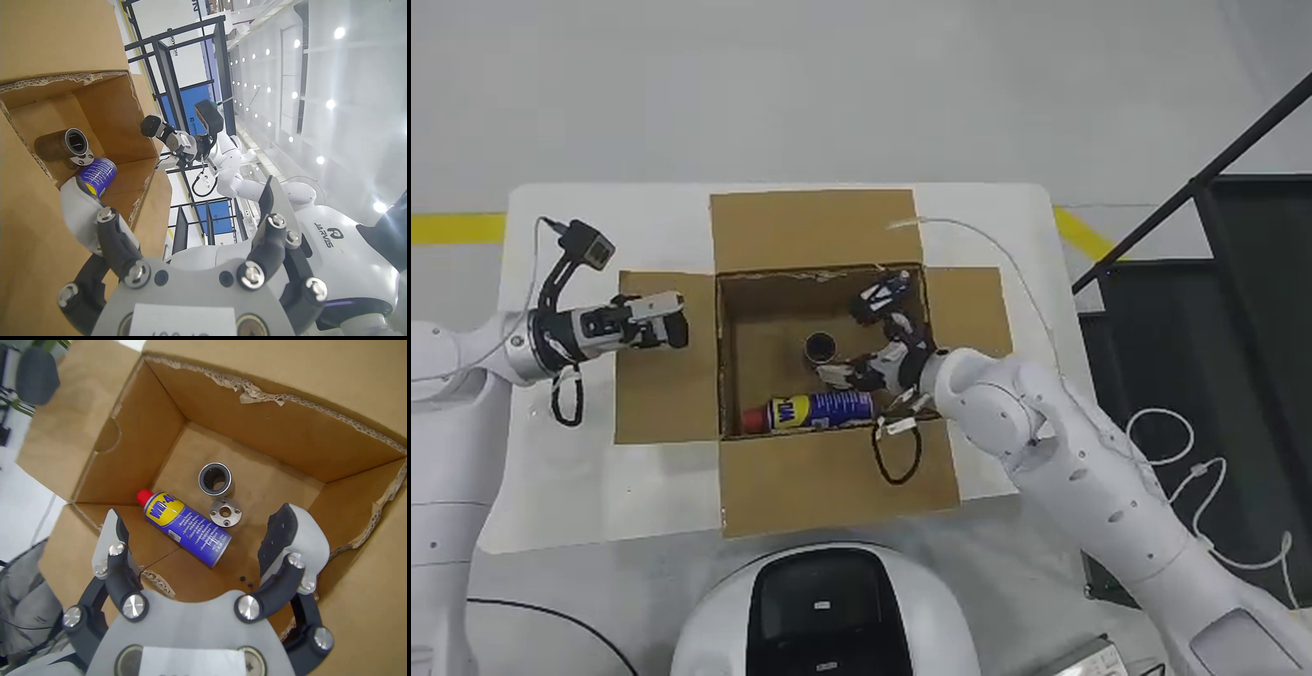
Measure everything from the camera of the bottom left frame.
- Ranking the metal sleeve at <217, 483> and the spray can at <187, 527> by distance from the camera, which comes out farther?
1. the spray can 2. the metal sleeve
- 2
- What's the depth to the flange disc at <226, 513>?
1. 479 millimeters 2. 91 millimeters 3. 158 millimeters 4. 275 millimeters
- 4
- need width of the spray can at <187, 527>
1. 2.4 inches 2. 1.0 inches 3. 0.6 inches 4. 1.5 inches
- 1
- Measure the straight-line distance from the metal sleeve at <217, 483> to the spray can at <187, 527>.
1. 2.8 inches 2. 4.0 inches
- 2
